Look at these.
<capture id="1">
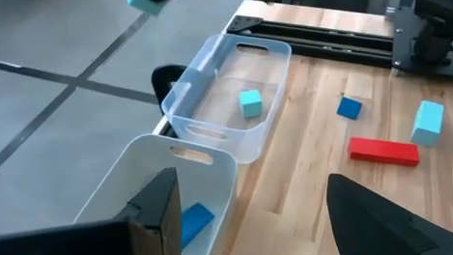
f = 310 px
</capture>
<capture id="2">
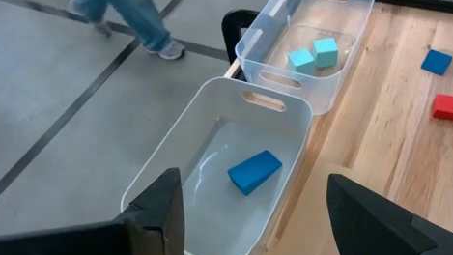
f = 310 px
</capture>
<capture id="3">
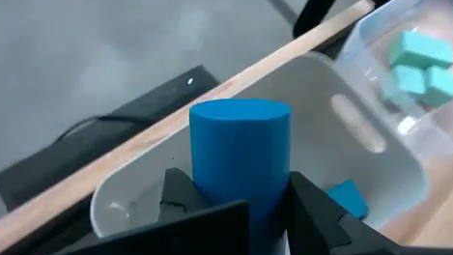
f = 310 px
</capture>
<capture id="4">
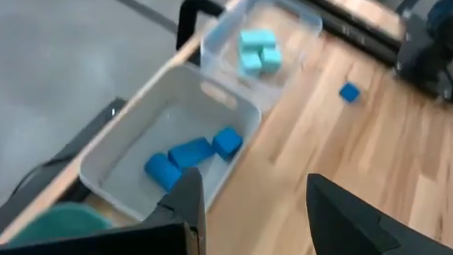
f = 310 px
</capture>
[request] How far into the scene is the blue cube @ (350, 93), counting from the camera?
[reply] ~54 centimetres
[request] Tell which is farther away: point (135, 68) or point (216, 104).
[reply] point (135, 68)
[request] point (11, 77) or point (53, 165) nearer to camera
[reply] point (53, 165)
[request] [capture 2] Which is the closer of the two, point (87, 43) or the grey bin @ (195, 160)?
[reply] the grey bin @ (195, 160)
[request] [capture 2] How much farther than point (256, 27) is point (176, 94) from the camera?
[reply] ~123 centimetres
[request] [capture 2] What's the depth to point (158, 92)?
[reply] ~173 centimetres
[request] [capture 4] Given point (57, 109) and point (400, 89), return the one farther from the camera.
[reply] point (57, 109)
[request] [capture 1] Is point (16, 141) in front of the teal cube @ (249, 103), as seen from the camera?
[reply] no
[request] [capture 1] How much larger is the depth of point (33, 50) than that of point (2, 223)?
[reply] ~92 centimetres
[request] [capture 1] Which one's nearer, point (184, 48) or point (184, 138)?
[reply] point (184, 138)
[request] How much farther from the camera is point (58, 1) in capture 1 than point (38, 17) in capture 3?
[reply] 153 centimetres
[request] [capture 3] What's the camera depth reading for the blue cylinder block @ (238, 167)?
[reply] ~8 centimetres
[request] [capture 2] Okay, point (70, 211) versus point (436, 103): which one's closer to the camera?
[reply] point (436, 103)
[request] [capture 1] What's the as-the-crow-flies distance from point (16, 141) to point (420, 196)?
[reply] ~191 centimetres
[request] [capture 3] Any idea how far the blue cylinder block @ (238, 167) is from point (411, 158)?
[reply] ~19 centimetres
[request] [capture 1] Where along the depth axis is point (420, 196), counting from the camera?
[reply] ~37 centimetres
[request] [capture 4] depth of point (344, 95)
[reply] ~54 centimetres
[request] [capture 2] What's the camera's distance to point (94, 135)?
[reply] ~164 centimetres
